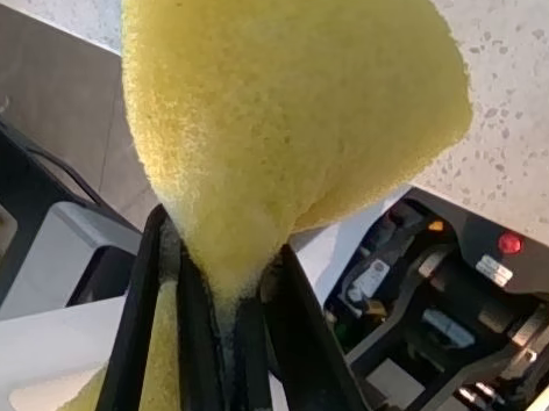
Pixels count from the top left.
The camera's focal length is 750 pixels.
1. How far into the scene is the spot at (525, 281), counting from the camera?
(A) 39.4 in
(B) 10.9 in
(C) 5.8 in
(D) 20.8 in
A
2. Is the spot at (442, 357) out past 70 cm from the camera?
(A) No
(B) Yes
B
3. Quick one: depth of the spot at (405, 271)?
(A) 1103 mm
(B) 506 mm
A
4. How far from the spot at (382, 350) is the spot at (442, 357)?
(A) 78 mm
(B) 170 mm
A
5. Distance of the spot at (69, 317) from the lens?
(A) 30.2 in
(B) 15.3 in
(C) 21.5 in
B
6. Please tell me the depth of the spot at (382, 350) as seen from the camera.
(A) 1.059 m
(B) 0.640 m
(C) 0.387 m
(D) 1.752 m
A
